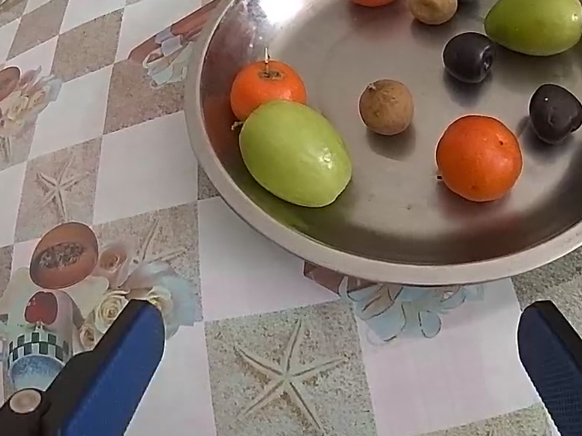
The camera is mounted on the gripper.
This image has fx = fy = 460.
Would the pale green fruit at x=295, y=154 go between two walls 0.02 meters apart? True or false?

false

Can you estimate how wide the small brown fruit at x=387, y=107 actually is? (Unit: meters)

Maybe 0.024 meters.

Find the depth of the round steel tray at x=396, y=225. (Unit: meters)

Roughly 0.195 meters.

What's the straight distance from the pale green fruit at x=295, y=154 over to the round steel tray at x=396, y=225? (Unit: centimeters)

Best guess: 5.3 centimeters.

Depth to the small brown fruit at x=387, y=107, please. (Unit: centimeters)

About 20.2 centimeters.

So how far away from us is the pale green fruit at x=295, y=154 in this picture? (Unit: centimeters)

About 18.1 centimeters from the camera.

